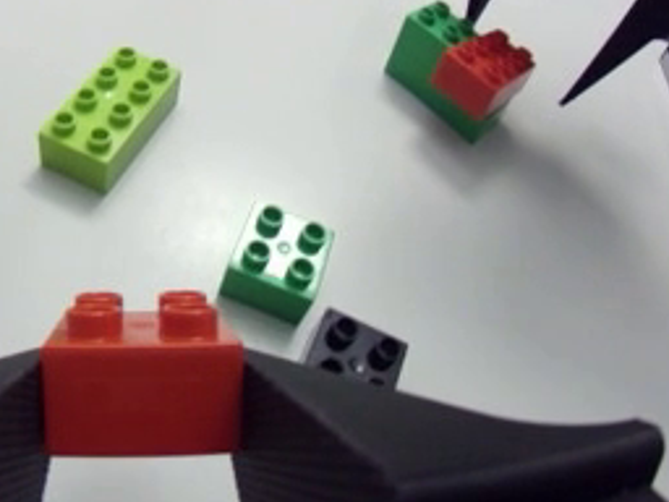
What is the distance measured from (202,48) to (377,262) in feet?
0.46

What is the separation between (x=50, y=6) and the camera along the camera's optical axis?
10.48 inches

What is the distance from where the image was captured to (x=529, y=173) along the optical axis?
1.000 feet

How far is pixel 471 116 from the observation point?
27.5 cm

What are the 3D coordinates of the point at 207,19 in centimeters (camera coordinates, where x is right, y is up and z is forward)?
(-6.3, 12.3, 29.5)

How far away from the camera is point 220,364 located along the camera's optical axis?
3.56 inches

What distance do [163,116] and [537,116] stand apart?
22.3 cm

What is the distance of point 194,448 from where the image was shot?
92mm

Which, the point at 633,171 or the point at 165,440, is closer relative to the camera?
the point at 165,440

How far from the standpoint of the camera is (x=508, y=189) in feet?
0.96

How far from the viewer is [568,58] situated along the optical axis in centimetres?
40.3

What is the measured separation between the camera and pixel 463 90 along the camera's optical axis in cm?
27.1

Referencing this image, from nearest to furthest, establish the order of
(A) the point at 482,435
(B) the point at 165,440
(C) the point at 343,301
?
1. (A) the point at 482,435
2. (B) the point at 165,440
3. (C) the point at 343,301

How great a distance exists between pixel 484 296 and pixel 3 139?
211 millimetres

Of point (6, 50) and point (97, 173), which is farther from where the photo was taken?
point (6, 50)

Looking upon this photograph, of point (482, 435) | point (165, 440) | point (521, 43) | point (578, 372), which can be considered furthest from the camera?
point (521, 43)

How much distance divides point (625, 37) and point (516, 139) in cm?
8.7

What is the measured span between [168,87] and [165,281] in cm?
8.3

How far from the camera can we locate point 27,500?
7.4cm

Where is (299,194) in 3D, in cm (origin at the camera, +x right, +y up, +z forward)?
(-1.4, 2.3, 24.5)

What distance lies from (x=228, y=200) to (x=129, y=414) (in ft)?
0.50

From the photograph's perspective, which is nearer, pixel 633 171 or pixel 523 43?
pixel 633 171

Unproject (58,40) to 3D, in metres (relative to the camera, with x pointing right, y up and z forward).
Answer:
(-0.130, 0.103, 0.253)
